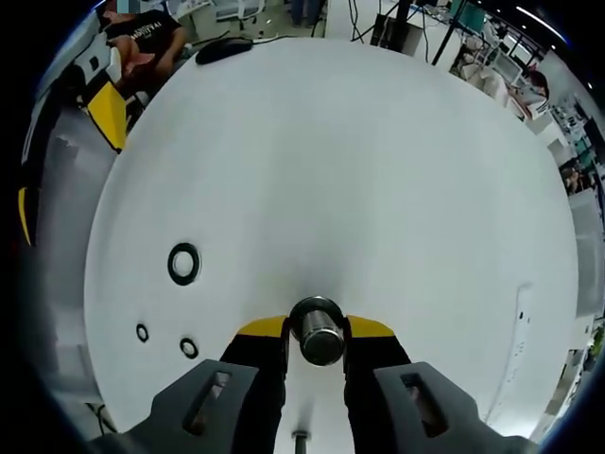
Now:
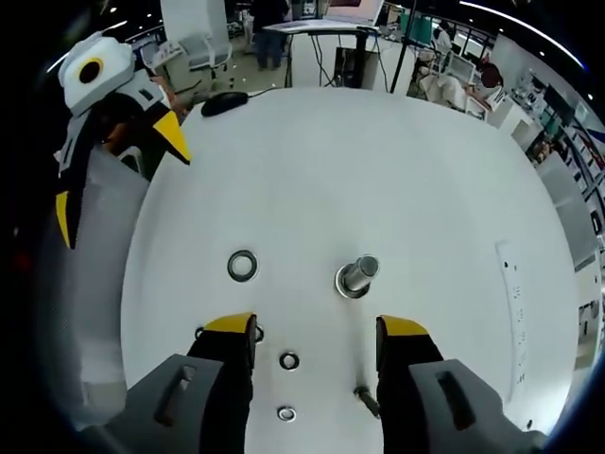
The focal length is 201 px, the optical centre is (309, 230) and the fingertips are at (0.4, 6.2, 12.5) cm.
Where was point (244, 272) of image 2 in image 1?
[184, 272]
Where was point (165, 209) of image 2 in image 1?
[131, 175]
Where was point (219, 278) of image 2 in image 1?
[160, 278]
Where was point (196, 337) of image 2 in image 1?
[138, 334]
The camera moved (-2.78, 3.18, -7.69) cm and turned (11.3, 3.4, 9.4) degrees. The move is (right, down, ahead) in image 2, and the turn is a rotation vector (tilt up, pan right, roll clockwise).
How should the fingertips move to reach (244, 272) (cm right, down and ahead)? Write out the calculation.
Same point in image 1: (184, 272)
Lens distortion: too large to triangulate
Estimated depth: about 19.9 cm
Right of the camera: about -6.9 cm
Down from the camera: about 4.3 cm
Offset = (right, down, depth) - fingertips = (-6.9, 4.3, 19.9) - (0.4, 6.2, 12.5) = (-7.3, -1.9, 7.4) cm
Would closing now pinch that exact spot? no
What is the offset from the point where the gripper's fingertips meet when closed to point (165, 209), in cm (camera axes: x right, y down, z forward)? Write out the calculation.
Same point in image 1: (131, 175)
Lens distortion: too large to triangulate
Estimated depth: about 23.5 cm
Right of the camera: about -20.8 cm
Down from the camera: about -3.1 cm
Offset = (right, down, depth) - fingertips = (-20.8, -3.1, 23.5) - (0.4, 6.2, 12.5) = (-21.2, -9.3, 11.0) cm
Would closing now pinch that exact spot? no
